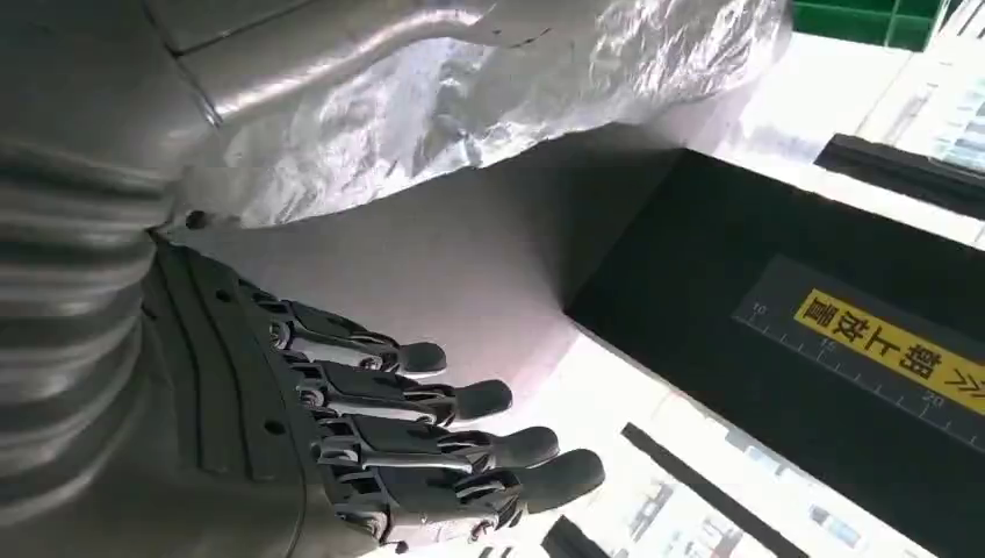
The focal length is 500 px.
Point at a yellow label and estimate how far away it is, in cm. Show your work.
Location: (918, 359)
Opposite edges: (888, 368), (906, 331)
Apparent size = √((906 − 888)² + (368 − 331)²) = 41 px
Real size ≈ 2.2 cm
Distance from the camera = focal length × real size / apparent size = 500 × 2.2 / 41 = 26.8 cm
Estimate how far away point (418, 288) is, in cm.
23.0
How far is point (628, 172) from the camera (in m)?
0.324
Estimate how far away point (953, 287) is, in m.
0.264
